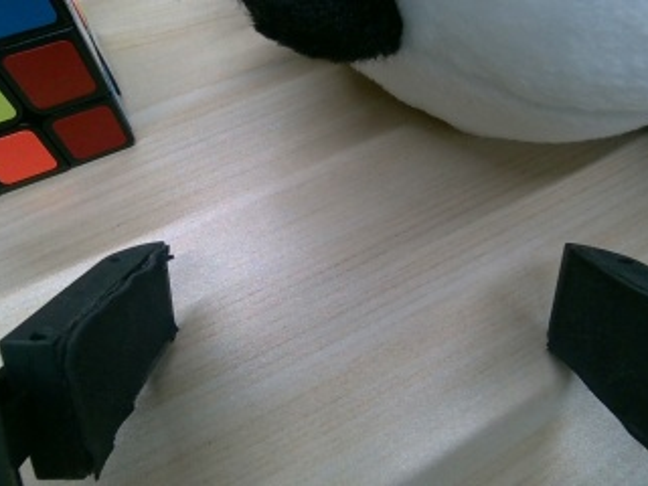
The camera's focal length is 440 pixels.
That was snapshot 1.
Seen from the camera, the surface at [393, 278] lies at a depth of 4 in.
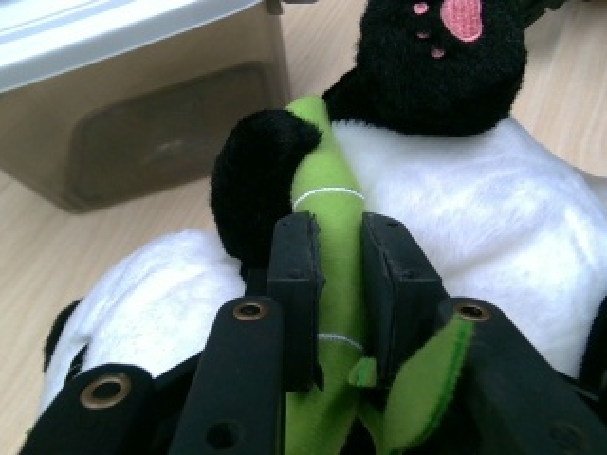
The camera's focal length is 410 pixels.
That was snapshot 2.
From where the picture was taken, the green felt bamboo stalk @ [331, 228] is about 4 in away.
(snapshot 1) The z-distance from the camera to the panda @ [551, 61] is 3 in.
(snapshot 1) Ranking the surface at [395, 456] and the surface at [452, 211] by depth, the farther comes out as the surface at [452, 211].
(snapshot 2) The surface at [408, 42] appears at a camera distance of 5 in.
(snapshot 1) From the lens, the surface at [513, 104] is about 3 in away.
